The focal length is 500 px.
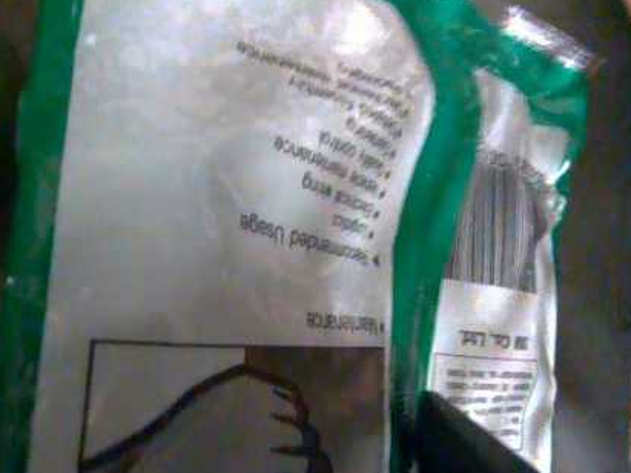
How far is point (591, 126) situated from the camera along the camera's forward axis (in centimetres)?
18.6

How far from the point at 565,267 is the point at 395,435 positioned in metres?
0.11

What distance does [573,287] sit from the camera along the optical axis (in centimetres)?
17.5

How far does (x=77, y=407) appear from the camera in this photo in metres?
0.07

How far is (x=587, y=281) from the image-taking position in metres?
0.18

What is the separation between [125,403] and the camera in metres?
0.07

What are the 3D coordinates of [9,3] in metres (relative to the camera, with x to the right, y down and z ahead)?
(-0.078, -0.059, 0.120)

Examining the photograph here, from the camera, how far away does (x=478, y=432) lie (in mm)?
79

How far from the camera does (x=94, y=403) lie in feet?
0.22

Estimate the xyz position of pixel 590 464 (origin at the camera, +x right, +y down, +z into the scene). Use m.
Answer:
(0.094, 0.079, 0.178)

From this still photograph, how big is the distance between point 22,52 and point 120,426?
3.99 inches

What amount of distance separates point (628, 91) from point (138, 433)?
8.08 inches

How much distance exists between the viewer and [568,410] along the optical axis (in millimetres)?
175

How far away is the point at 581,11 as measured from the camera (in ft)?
0.64

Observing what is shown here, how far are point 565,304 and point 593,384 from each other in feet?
0.10

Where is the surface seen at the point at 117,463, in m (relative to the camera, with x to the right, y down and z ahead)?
(-0.027, 0.031, 0.066)

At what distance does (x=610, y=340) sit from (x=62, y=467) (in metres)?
0.17
